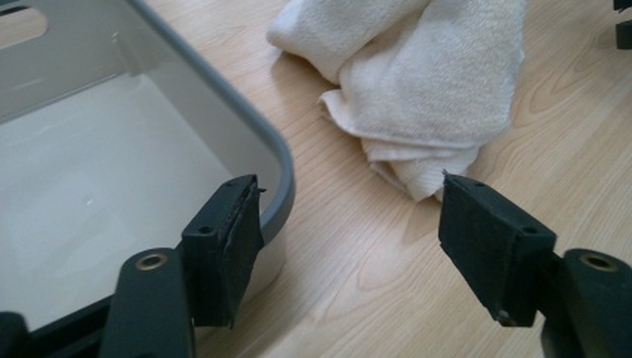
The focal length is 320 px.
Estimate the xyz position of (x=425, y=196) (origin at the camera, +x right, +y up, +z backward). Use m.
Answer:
(0.074, -0.011, -0.220)

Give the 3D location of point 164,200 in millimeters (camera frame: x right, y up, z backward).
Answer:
(-108, -15, -229)

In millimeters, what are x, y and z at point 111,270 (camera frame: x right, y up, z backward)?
(-128, -57, -201)

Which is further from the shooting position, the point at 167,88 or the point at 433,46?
the point at 167,88

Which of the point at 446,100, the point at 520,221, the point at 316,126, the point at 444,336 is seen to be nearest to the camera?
the point at 520,221

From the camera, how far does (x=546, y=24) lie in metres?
0.37

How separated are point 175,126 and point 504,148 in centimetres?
27.1

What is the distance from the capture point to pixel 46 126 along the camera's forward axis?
0.879 ft

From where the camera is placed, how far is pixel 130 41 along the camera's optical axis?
11.15 inches

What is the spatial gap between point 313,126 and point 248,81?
3.33 inches

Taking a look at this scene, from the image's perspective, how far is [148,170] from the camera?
0.24 meters

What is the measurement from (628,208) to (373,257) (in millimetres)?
191

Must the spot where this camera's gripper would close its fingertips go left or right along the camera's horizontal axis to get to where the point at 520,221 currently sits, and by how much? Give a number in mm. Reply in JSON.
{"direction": "right", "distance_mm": 36}

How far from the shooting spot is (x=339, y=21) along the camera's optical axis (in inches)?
9.87

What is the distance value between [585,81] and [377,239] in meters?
0.28

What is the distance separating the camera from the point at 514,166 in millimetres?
251

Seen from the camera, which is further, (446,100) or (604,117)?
(604,117)

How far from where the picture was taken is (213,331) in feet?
0.59

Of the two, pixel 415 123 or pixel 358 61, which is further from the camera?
pixel 358 61

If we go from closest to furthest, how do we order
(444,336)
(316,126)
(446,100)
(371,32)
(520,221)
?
(520,221) < (444,336) < (446,100) < (371,32) < (316,126)

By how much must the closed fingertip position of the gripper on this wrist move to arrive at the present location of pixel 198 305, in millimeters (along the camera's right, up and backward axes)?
(-36, -21, 41)

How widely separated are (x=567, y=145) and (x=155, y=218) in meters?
0.32

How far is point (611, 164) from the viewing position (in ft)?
0.83

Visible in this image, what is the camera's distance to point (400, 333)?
182 mm

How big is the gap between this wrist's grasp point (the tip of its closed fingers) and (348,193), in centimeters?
12.2

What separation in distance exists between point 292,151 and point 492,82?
0.14m

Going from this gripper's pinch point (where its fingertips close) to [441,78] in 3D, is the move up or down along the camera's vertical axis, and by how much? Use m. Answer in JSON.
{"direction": "up", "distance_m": 0.071}
